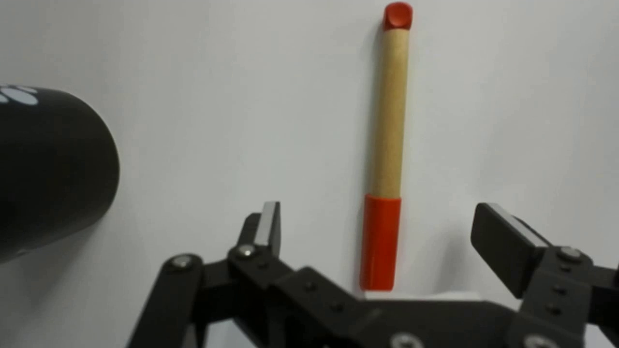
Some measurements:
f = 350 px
**Question:** Estimate depth: the mug at pixel (53,169). Roughly is fine. Spell it out.
**Answer:** sixteen centimetres

**Question:** The marker at pixel (393,116): more than 41 centimetres from the lens or not? Reply YES or NO.
**Answer:** NO

**Question:** Given 9 centimetres, is the spot at pixel (477,43) nearer the camera than that? Reply YES or NO.
**Answer:** NO

**Question:** Check which of the spot at pixel (515,236) and the spot at pixel (46,265) is farther from the camera.
**Answer:** the spot at pixel (46,265)

**Question:** Distance between the marker at pixel (393,116) and the spot at pixel (107,234) please
Roughly is fine. Spell it out.
**Answer:** eighteen centimetres

**Question:** From where the camera sits, does the spot at pixel (20,73) lie nearer than the spot at pixel (554,71)? Reply YES or NO.
**Answer:** NO

